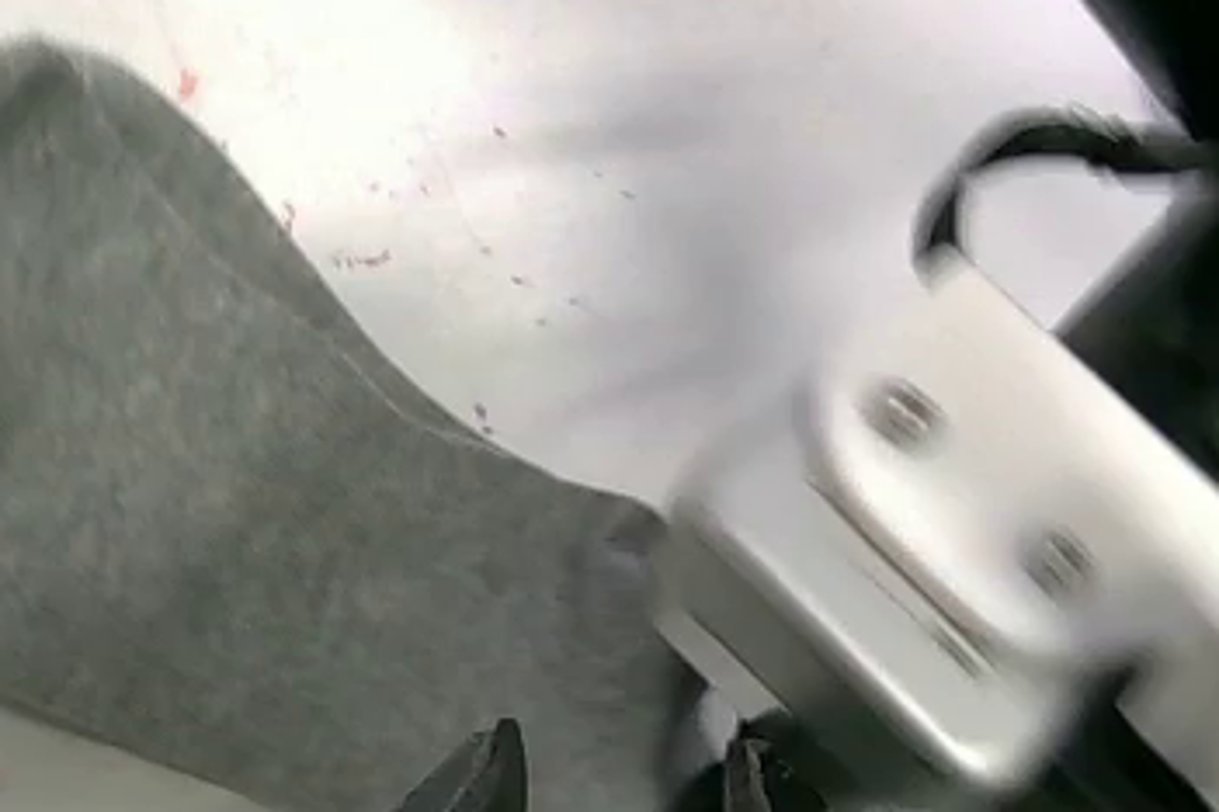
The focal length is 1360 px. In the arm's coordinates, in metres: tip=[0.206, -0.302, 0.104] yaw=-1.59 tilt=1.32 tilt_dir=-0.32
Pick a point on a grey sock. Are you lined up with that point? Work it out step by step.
Grey sock: pixel (36, 393)
Where the gripper would land if it went straight down: (621, 763)
Offset right in the image ~ -0.031 m
Offset up in the image ~ 0.060 m
Image right, in the arm's axes = (cos(yaw), sin(yaw)) = (cos(-1.59), sin(-1.59)) = (-0.019, -1.000)
Image up, in the arm's axes = (-sin(yaw), cos(yaw)) = (1.000, -0.019)
Move = offset right * image right + offset up * image up = -0.031 * (-0.019, -1.000) + 0.060 * (1.000, -0.019) = (0.061, 0.030) m
Target = tip + move = (0.206, -0.302) + (0.061, 0.030) = (0.267, -0.272) m
Distance to move = sqrt(0.061**2 + 0.030**2) = 0.068 m
Lined up (within 0.02 m)? 0.068 >= 0.02, so no
